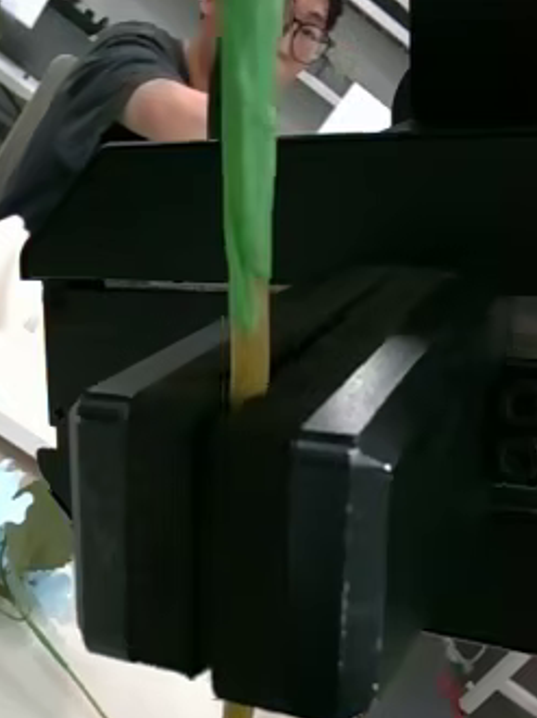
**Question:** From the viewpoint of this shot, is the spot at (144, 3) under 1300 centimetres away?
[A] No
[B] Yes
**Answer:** [B] Yes

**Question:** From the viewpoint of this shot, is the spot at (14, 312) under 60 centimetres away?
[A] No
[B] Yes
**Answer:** [A] No

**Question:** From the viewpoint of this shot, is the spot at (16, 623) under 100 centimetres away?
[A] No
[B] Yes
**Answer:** [B] Yes

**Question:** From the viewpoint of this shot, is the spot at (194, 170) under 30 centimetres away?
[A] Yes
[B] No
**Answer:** [A] Yes

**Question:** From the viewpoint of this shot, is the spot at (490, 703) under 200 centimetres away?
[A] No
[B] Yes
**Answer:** [A] No

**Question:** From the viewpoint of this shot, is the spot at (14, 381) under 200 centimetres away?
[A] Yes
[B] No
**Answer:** [A] Yes

